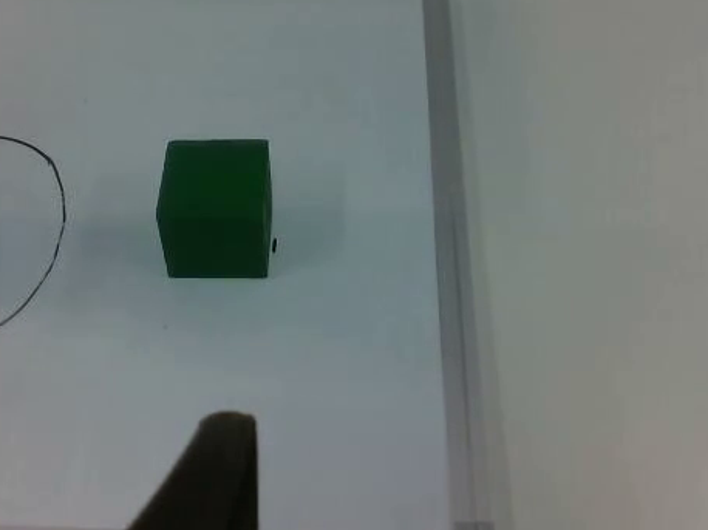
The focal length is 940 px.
Q1. For a two-finger grasp, how wide is the green cube? Answer in m. Return JSON.
A1. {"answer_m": 0.052}

Q2. Estimate the distance between the camera and the green cube. Answer in m. Return JSON.
A2. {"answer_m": 0.422}

